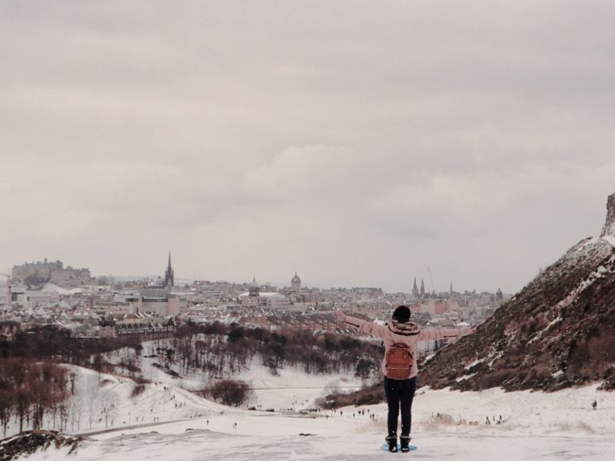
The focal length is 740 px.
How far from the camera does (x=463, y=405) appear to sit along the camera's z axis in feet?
81.8

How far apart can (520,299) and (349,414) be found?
2059 cm

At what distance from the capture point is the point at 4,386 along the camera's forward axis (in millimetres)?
70838

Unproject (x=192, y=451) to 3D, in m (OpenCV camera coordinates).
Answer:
(-1.73, 3.34, 11.34)

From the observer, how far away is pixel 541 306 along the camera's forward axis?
39.3 metres

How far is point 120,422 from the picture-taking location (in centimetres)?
6523

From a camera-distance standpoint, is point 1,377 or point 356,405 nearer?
point 356,405

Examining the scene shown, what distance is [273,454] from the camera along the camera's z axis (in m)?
10.3

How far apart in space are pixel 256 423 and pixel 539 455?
69.0ft

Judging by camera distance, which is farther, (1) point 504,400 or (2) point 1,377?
(2) point 1,377

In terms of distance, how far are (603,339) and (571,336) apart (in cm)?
334

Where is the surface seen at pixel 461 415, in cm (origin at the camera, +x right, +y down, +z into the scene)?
(456, 547, 2161)

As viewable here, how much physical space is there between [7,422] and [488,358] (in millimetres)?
45174

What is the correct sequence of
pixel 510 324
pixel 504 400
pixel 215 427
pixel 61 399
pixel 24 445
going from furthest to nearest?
1. pixel 61 399
2. pixel 510 324
3. pixel 215 427
4. pixel 504 400
5. pixel 24 445

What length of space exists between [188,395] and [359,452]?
6609 centimetres

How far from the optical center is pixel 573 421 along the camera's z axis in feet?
47.7

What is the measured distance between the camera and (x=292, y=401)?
78.2 metres

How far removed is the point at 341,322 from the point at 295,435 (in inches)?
110

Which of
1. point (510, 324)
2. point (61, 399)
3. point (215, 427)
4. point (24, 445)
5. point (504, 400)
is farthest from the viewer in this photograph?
point (61, 399)

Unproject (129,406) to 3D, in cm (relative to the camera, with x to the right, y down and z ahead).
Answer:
(-1686, 1674, 7181)

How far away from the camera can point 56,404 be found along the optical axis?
66525mm

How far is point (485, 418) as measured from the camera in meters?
19.8

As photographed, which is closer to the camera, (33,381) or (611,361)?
(611,361)
